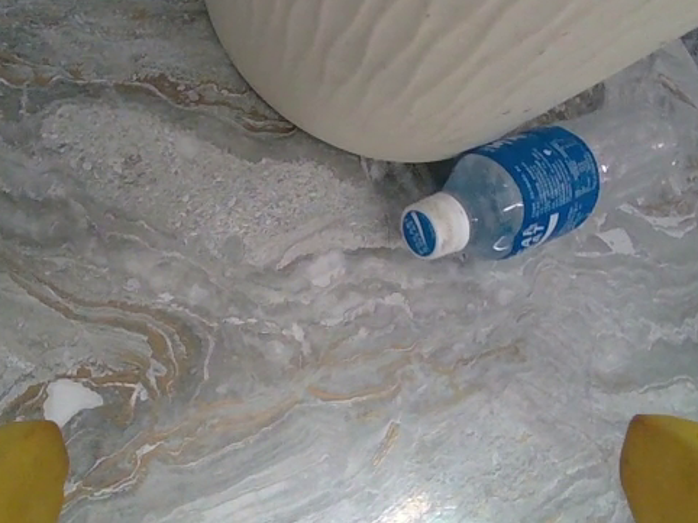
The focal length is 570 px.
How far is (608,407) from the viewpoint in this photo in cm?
36.6

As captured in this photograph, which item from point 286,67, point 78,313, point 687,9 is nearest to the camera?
point 687,9

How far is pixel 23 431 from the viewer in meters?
0.09

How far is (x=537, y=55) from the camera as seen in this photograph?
19.6cm

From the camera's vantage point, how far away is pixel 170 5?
28.8 centimetres

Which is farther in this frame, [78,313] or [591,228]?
[591,228]

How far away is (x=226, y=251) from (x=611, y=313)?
266mm

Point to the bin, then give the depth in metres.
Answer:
(471, 6), 0.180 metres

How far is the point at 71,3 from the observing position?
26.4cm

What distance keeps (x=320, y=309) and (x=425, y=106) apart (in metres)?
0.11

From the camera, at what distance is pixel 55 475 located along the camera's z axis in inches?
3.63

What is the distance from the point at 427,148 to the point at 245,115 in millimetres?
96

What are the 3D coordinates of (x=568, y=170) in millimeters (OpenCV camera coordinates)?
(118, -49, 307)

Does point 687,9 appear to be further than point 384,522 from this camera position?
No

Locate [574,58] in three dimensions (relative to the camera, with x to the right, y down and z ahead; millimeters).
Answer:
(79, -71, 197)

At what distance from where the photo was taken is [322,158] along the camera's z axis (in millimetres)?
310

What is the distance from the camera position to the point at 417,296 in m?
0.32

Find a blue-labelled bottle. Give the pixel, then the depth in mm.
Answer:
(522, 193), 290 mm

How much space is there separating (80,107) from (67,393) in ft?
0.42
